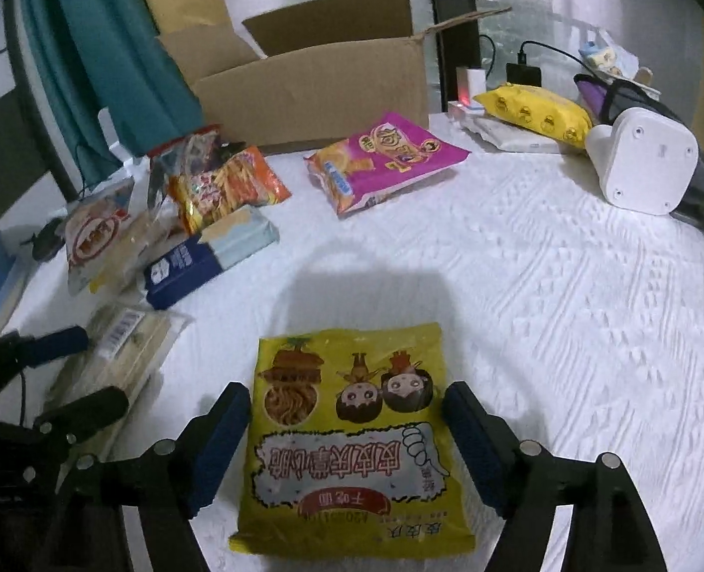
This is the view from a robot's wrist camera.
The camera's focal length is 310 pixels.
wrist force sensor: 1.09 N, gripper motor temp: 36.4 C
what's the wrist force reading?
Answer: The wrist force sensor reads 1.09 N.
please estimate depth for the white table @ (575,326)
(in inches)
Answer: 5.1 inches
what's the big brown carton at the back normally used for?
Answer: It's normally used for packing, shipping or storing things.
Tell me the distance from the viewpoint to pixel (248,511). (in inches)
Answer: 3.5 inches
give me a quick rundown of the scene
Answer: A two-fingered gripper is over a white textured cloth, with a yellow snack packet between its fingers. More packaged items are scattered to the left and toward the back, near an open cardboard box. There's a teal curtain at the upper left and some cables and a white device on the right.
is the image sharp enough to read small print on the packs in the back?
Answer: No, too soft and grainy.
